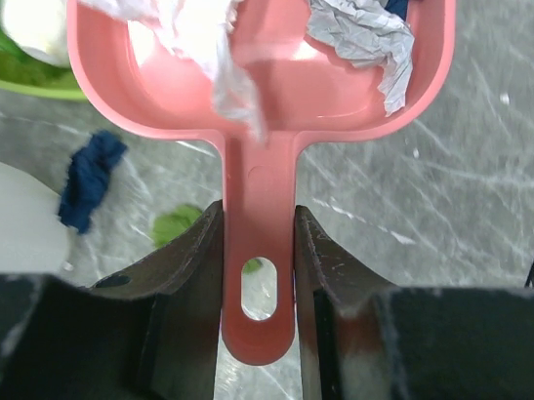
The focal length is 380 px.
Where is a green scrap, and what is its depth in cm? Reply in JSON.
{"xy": [179, 222], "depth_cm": 40.2}
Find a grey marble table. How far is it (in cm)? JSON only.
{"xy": [515, 127], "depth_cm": 38.0}
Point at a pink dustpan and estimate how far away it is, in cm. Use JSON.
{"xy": [291, 78], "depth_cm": 16.1}
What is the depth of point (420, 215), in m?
0.377
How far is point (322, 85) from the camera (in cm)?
16.1
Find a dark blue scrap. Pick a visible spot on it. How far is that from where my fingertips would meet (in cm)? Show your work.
Where the fingertips would meet: pixel (263, 213), depth ≈ 14.9 cm
Dark blue scrap: pixel (91, 180), depth ≈ 41.8 cm
Ahead = object depth - fingertip depth = 41.8 - 14.9 = 26.9 cm
Right of the fingertips ≈ -20.0 cm
Down from the fingertips ≈ -0.4 cm
Straight-line distance = √(ahead² + right² + down²) = √(26.9² + (-20.0)² + (-0.4)²) = 33.5 cm
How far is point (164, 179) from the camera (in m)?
0.429
